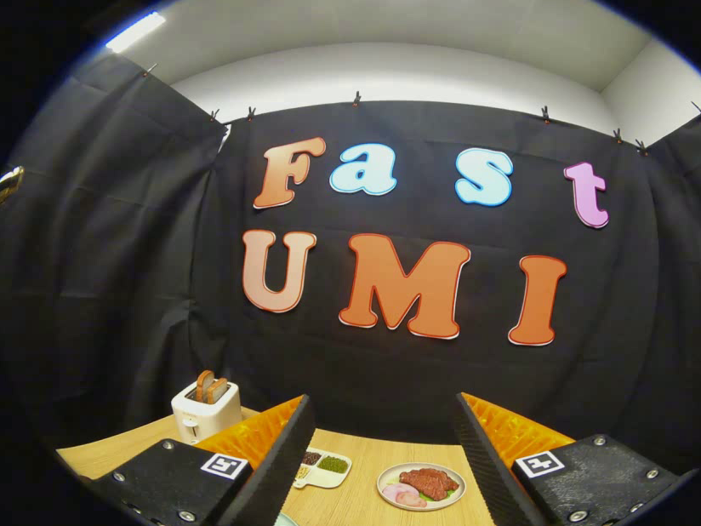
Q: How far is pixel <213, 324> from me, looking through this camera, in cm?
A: 103.1 centimetres
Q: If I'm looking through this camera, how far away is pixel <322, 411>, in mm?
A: 837 millimetres
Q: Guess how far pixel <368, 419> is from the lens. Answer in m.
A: 0.784 metres
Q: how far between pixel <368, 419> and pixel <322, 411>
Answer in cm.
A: 16.6 centimetres
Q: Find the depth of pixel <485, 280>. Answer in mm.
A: 733 millimetres
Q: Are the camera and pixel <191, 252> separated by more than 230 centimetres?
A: No
